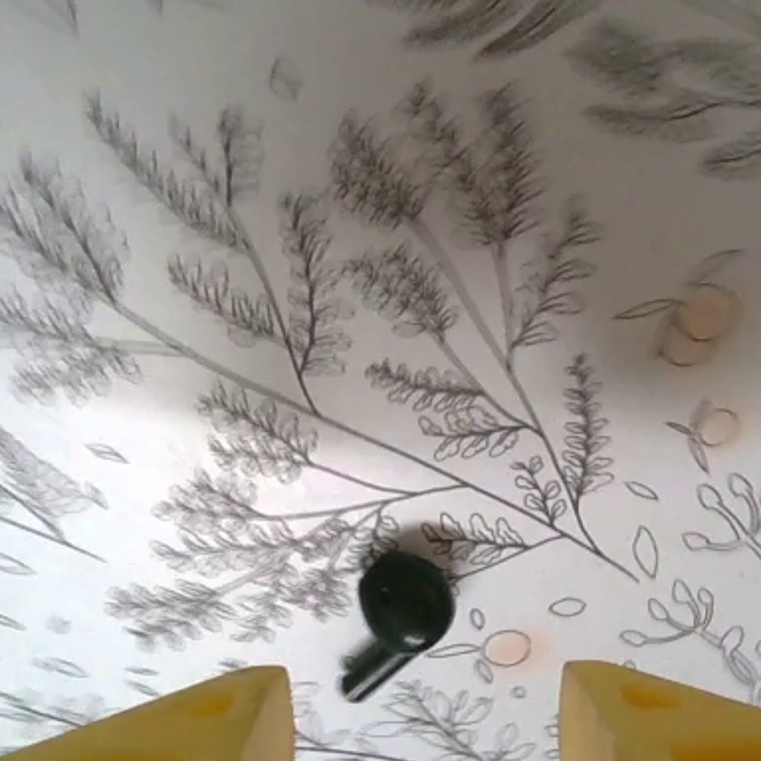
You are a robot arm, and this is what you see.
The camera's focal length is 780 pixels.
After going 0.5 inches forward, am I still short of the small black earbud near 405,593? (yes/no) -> yes
